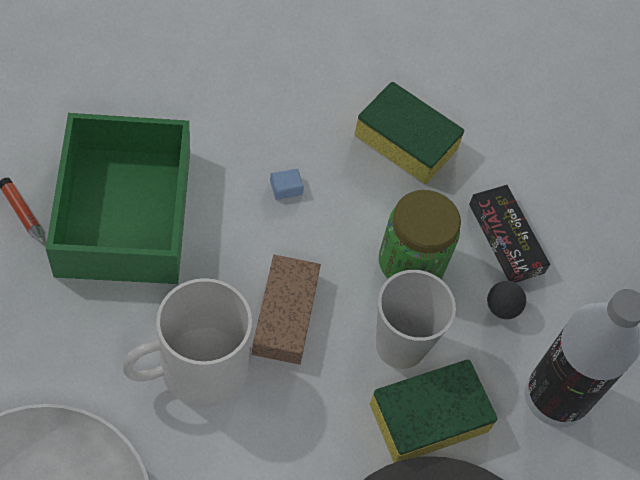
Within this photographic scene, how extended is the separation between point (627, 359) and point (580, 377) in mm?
47

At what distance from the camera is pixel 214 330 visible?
3.385 feet

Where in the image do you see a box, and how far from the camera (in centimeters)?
(509,234), 109.8 centimeters

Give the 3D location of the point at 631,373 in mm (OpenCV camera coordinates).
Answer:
(318, 136, 1056)

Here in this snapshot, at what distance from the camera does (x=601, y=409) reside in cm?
103.3

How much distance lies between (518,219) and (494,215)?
26mm

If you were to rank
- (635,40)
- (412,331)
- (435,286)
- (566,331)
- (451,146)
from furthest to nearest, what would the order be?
(635,40) → (451,146) → (412,331) → (435,286) → (566,331)

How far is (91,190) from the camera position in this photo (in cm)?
110.0

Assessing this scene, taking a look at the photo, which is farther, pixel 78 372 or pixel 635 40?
pixel 635 40

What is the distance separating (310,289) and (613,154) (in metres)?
0.408

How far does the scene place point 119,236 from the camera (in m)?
1.075

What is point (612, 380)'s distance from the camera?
3.010 ft

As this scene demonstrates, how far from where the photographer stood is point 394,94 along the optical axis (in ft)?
3.794

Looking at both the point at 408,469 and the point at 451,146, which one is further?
the point at 451,146

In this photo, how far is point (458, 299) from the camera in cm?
107.9

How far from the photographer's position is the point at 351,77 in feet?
3.975

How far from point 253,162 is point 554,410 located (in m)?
0.416

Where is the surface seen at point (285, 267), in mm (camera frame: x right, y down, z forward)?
(-35, 28, 1047)
